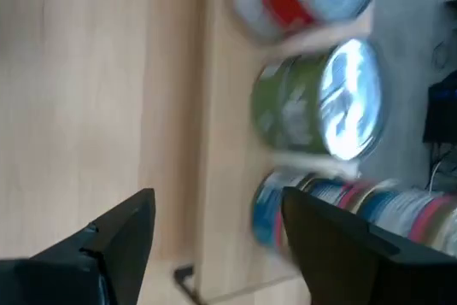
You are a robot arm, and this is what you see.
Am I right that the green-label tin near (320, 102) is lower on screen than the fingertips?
no
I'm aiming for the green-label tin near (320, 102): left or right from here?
right
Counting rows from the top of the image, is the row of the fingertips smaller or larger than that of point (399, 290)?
smaller
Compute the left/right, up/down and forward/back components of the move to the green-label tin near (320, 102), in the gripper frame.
right 7.1 cm, up 2.4 cm and forward 7.9 cm
